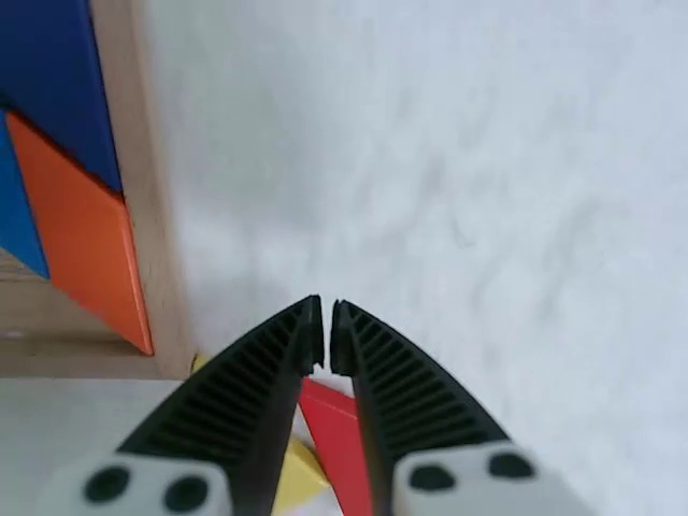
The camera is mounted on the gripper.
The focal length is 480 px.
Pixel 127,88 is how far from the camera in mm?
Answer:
122 millimetres
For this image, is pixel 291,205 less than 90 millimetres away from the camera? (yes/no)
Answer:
no
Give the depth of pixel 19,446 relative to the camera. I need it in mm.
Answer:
181 millimetres
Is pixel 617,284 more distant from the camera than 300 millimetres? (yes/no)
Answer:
no
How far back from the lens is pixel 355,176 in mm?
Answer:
135 millimetres
